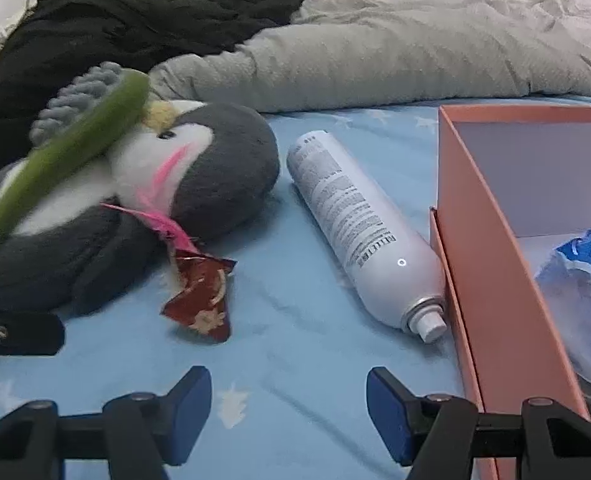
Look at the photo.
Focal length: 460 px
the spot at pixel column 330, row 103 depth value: 55.9 centimeters
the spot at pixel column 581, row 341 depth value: 19.9 centimeters
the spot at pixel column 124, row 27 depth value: 55.4 centimeters
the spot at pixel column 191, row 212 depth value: 34.4 centimeters
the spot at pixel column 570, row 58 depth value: 52.7 centimeters
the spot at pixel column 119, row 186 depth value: 34.4 centimeters
